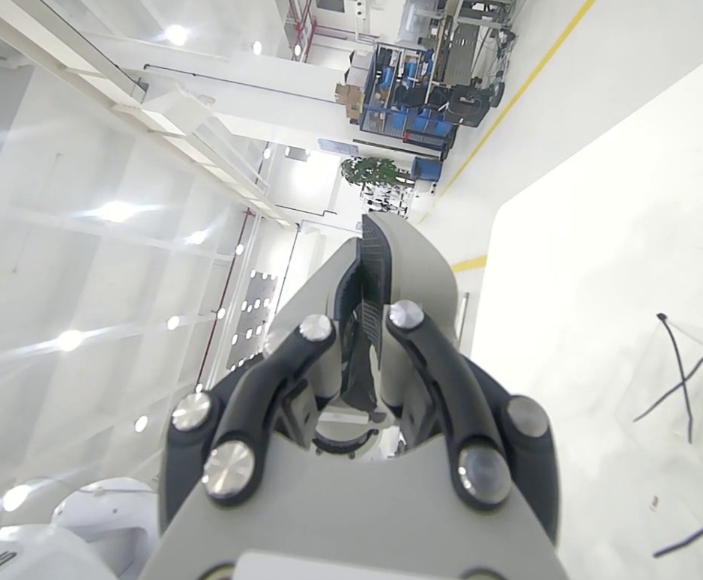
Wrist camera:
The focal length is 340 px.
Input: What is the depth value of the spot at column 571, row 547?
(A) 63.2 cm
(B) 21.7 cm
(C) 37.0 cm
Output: (C)
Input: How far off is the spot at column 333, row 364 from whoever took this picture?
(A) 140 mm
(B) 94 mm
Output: (B)
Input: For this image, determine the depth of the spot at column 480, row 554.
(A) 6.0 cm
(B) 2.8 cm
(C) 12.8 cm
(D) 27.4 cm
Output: (A)
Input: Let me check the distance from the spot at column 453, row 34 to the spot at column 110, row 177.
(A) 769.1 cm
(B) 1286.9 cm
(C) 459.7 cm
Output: (C)
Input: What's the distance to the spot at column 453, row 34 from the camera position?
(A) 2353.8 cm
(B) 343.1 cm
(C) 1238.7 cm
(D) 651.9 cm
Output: (B)
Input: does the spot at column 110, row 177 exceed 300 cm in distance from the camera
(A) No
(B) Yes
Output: (B)
